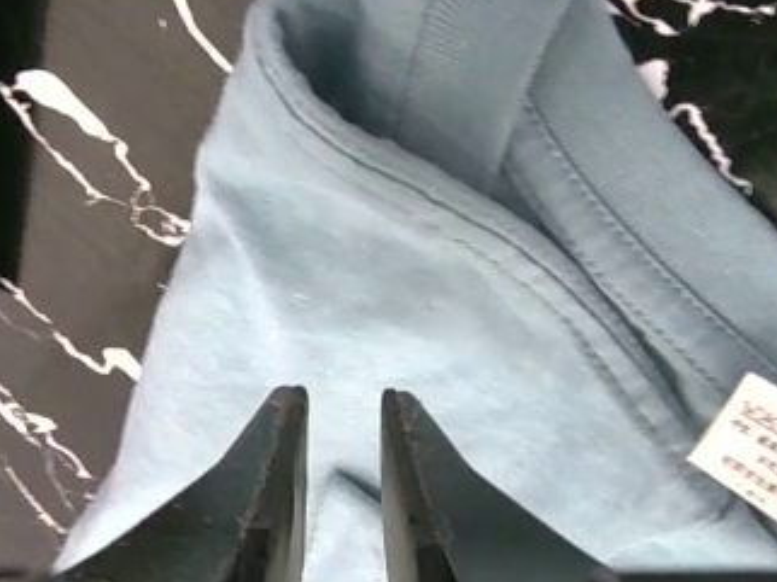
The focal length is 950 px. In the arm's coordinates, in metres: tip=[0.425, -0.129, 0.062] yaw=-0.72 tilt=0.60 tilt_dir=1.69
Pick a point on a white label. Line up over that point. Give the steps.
White label: pixel (773, 447)
Where the gripper would land: (425, 315)
Gap right in the image ≈ 0.063 m
Gap up in the image ≈ -0.013 m
Image right, in the arm's axes = (cos(yaw), sin(yaw)) = (cos(-0.72), sin(-0.72)) = (0.752, -0.659)
Image up, in the arm's axes = (-sin(yaw), cos(yaw)) = (0.659, 0.752)
Move = gap right · image right + gap up · image up = 0.063 · (0.752, -0.659) + (-0.013) · (0.659, 0.752) = (0.039, -0.051) m
Goal = tip + move = (0.425, -0.129) + (0.039, -0.051) = (0.464, -0.180) m
Length of the move = √(0.039² + (-0.051)²) = 0.064 m
Lined up before the move (within 0.02 m)? 0.064 ≥ 0.02, so no
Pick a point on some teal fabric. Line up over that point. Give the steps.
Teal fabric: pixel (452, 206)
Where the gripper would land: (425, 315)
Gap right in the image ≈ 0.005 m
Gap up in the image ≈ 0.023 m
Image right, in the arm's axes = (cos(yaw), sin(yaw)) = (cos(-0.72), sin(-0.72)) = (0.752, -0.659)
Image up, in the arm's axes = (-sin(yaw), cos(yaw)) = (0.659, 0.752)
Move = gap right · image right + gap up · image up = 0.005 · (0.752, -0.659) + 0.023 · (0.659, 0.752) = (0.019, 0.014) m
Goal = tip + move = (0.425, -0.129) + (0.019, 0.014) = (0.444, -0.115) m
Length of the move = √(0.019² + 0.014²) = 0.024 m
Lined up before the move (within 0.02 m)? 0.024 ≥ 0.02, so no
